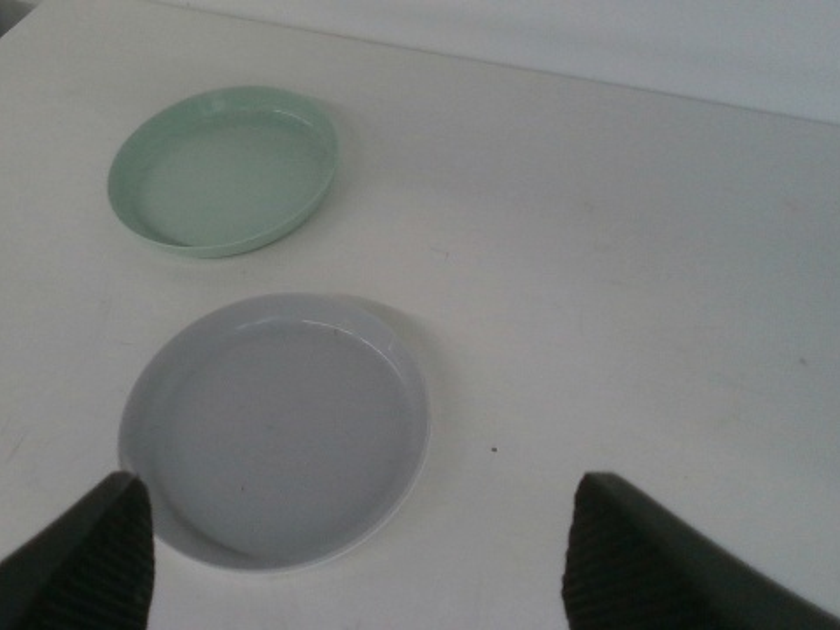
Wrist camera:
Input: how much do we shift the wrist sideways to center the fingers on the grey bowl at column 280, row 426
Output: I'd say 0.028 meters left.
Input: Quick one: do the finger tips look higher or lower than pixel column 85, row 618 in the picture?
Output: In the picture, the finger tips appear higher than pixel column 85, row 618.
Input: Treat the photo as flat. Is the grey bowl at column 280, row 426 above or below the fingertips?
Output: The grey bowl at column 280, row 426 appears above the fingertips in the photo.
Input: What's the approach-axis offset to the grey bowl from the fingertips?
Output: Looks like 0.324 meters.
